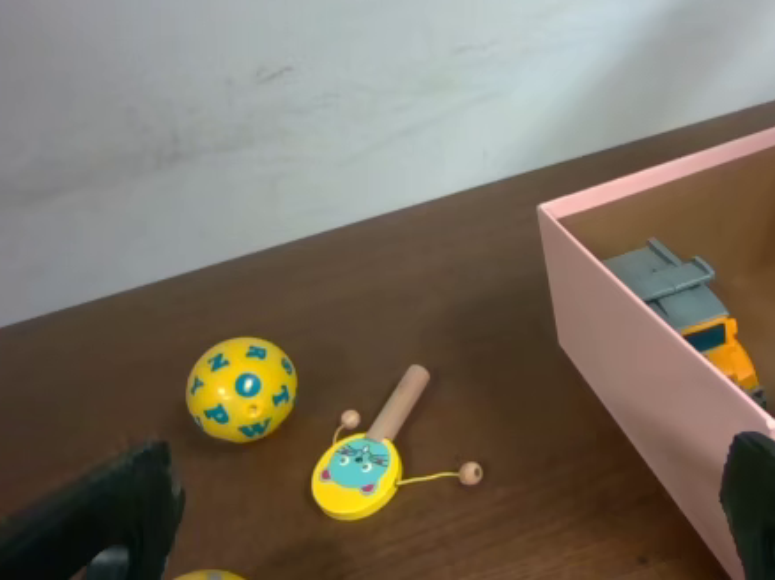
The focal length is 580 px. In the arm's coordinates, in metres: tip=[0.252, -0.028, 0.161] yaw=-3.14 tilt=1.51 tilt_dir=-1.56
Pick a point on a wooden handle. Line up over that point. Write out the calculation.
Wooden handle: at (402, 402)
Spot straight below the gripper: below the image
Gap right in the image ≈ -0.067 m
Gap up in the image ≈ 0.194 m
Image right, in the arm's axes = (cos(yaw), sin(yaw)) = (cos(-3.14), sin(-3.14)) = (-1.000, -0.002)
Image up, in the arm's axes = (-sin(yaw), cos(yaw)) = (0.002, -1.000)
Move = gap right × image right + gap up × image up = -0.067 × (-1.000, -0.002) + 0.194 × (0.002, -1.000) = (0.067, -0.194) m
New position = tip + move = (0.252, -0.028) + (0.067, -0.194) = (0.319, -0.222) m
Distance to move = √(0.067² + (-0.194)²) = 0.205 m
Lined up before moving (within 0.02 m)? 0.205 ≥ 0.02, so no
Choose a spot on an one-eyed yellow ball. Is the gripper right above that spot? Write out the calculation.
One-eyed yellow ball: at (245, 375)
Spot straight below the gripper: below the image
Gap right in the image ≈ -0.150 m
Gap up in the image ≈ 0.190 m
Image right, in the arm's axes = (cos(yaw), sin(yaw)) = (cos(-3.14), sin(-3.14)) = (-1.000, -0.002)
Image up, in the arm's axes = (-sin(yaw), cos(yaw)) = (0.002, -1.000)
Move = gap right × image right + gap up × image up = -0.150 × (-1.000, -0.002) + 0.190 × (0.002, -1.000) = (0.150, -0.190) m
New position = tip + move = (0.252, -0.028) + (0.150, -0.190) = (0.402, -0.218) m
Distance to move = √(0.150² + (-0.190)²) = 0.242 m
Lined up (within 0.02 m)? 0.242 ≥ 0.02, so no
